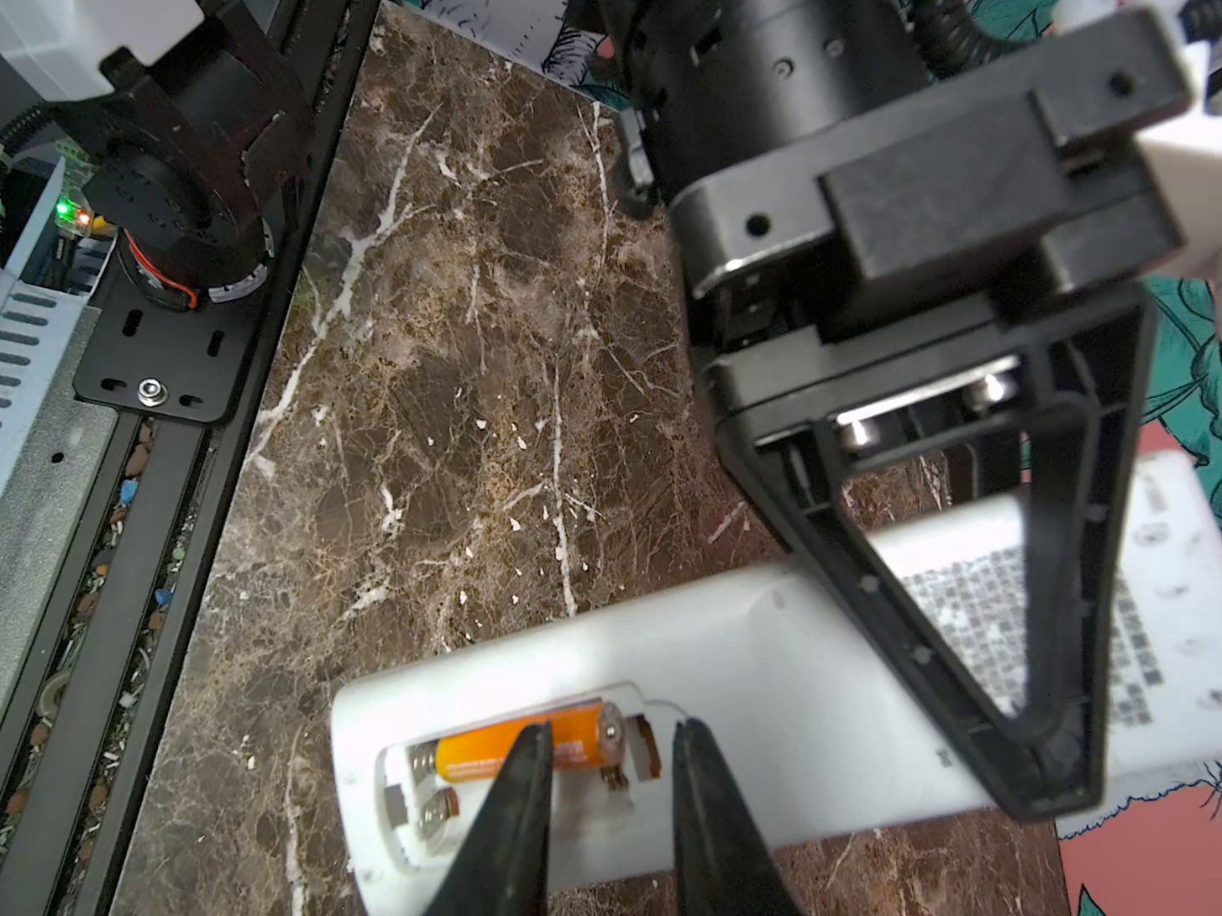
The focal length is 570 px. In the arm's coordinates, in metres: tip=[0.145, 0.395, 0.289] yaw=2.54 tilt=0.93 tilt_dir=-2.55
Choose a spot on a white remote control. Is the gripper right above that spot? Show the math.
White remote control: pixel (769, 658)
Going straight down, the gripper lands at: (564, 742)
Offset right in the picture: about 0.034 m
Offset up in the picture: about 0.014 m
Picture right, in the arm's axes = (cos(yaw), sin(yaw)) = (cos(2.54), sin(2.54)) = (-0.824, 0.566)
Picture up, in the arm's axes = (-sin(yaw), cos(yaw)) = (-0.566, -0.824)
Move = offset right * picture right + offset up * picture up = 0.034 * (-0.824, 0.566) + 0.014 * (-0.566, -0.824) = (-0.036, 0.008) m
Goal = tip + move = (0.145, 0.395) + (-0.036, 0.008) = (0.109, 0.403) m
Length of the move = sqrt((-0.036)^2 + 0.008^2) = 0.037 m
Lined up (within 0.02 m)? 0.037 >= 0.02, so no
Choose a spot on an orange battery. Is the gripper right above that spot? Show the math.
Orange battery: pixel (482, 751)
Going straight down, the gripper lands at: (564, 742)
Offset right in the picture: about -0.011 m
Offset up in the picture: about -0.002 m
Picture right, in the arm's axes = (cos(yaw), sin(yaw)) = (cos(2.54), sin(2.54)) = (-0.824, 0.566)
Picture up, in the arm's axes = (-sin(yaw), cos(yaw)) = (-0.566, -0.824)
Move = offset right * picture right + offset up * picture up = -0.011 * (-0.824, 0.566) + (-0.002) * (-0.566, -0.824) = (0.010, -0.005) m
Goal = tip + move = (0.145, 0.395) + (0.010, -0.005) = (0.155, 0.390) m
Length of the move = sqrt(0.010^2 + (-0.005)^2) = 0.011 m
Lined up (within 0.02 m)? 0.011 < 0.02, so yes
